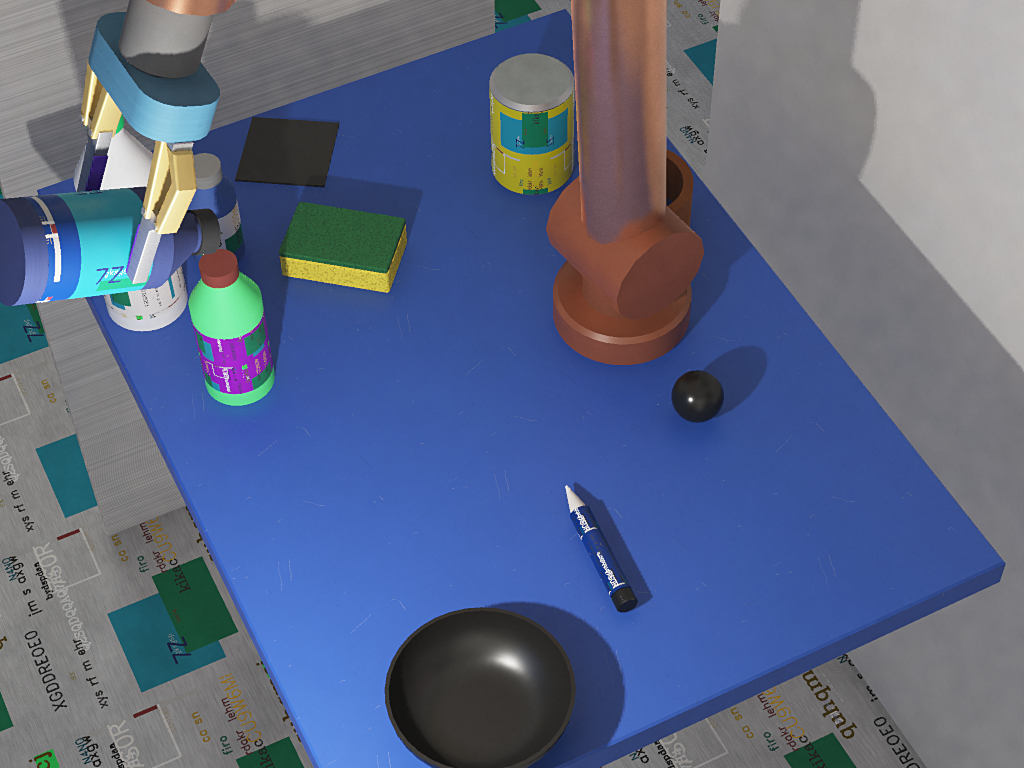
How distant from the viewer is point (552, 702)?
4.668 feet

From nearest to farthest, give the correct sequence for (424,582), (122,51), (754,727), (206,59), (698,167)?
(122,51), (424,582), (206,59), (754,727), (698,167)

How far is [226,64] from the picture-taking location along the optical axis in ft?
6.646

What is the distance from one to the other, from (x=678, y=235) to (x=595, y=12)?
247 millimetres

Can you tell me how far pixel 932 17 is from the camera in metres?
1.679

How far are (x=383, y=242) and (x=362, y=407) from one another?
16.0 centimetres

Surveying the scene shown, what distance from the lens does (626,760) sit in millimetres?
2285

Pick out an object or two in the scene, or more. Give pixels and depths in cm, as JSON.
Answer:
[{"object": "can", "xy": [532, 123], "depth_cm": 169.1}, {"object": "bottle", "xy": [231, 331], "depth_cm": 154.6}]

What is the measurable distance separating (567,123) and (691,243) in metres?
0.206

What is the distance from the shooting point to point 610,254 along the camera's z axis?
155.6cm

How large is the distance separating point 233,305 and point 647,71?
1.237 feet

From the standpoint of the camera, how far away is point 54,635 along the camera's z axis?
240.2 centimetres

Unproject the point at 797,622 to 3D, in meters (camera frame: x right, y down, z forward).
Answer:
(0.216, 0.180, 1.480)

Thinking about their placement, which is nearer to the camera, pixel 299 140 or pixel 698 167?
pixel 299 140

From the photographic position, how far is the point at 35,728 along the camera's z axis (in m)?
2.322

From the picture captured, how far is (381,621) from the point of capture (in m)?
1.485

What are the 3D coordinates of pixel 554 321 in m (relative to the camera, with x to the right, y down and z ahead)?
(0.036, -0.053, 1.663)

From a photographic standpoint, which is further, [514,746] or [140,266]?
[514,746]
